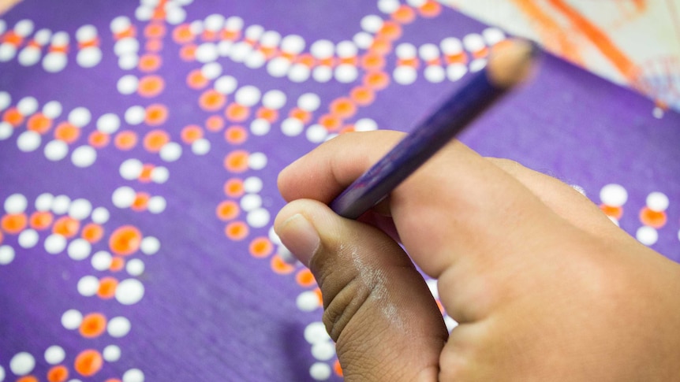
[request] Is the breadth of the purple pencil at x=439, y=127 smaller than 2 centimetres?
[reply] yep
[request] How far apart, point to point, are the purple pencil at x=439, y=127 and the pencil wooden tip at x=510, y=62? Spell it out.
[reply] three centimetres
